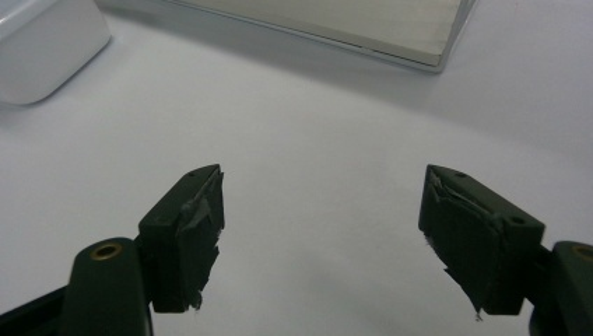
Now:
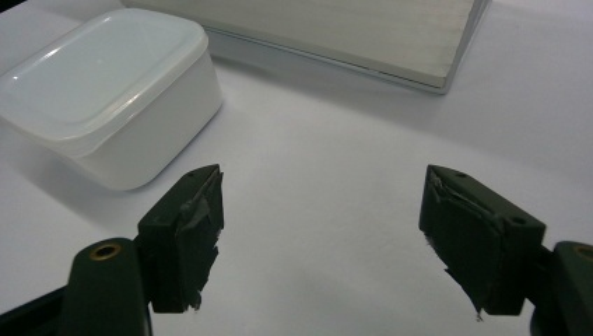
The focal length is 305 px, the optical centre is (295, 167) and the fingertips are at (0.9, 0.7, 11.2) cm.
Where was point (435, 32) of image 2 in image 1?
[431, 9]
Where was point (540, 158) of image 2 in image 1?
[537, 139]
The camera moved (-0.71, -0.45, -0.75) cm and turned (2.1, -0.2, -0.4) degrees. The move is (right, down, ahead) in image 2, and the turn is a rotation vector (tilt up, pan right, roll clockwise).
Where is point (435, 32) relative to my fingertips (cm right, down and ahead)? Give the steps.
Same point in image 1: (431, 9)
Lens distortion: small
Without the rotation = (431, 9) rotated by (-2.1, 0.2, 0.4) degrees = (431, 24)
Shift in y = 24 − 32 = -8 px, too small to triangulate
Estimated depth ≈ 25.9 cm
Right of the camera = (x − centre x) × depth / focal length = (435 − 295) × 25.9 / 305 = 11.9 cm
Down from the camera = (y − centre y) × depth / focal length = (32 − 167) × 25.9 / 305 = -11.5 cm
From the fingertips = (right, down, depth) − fingertips = (11.9, -11.5, 25.9) − (0.9, 0.7, 11.2) = (11.0, -12.2, 14.7) cm
If I closed now, would that point be between the fingertips? no
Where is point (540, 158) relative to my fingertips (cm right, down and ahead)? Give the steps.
Same point in image 1: (537, 139)
Lens distortion: small
Without the rotation = (537, 139) rotated by (-2.1, 0.2, 0.4) degrees = (538, 152)
Shift in y = 152 − 158 = -6 px, too small to triangulate
Estimated depth ≈ 19.5 cm
Right of the camera = (x − centre x) × depth / focal length = (540 − 295) × 19.5 / 305 = 15.7 cm
Down from the camera = (y − centre y) × depth / focal length = (158 − 167) × 19.5 / 305 = -0.6 cm
From the fingertips = (right, down, depth) − fingertips = (15.7, -0.6, 19.5) − (0.9, 0.7, 11.2) = (14.8, -1.3, 8.3) cm
If I closed now, would that point be between the fingertips? no
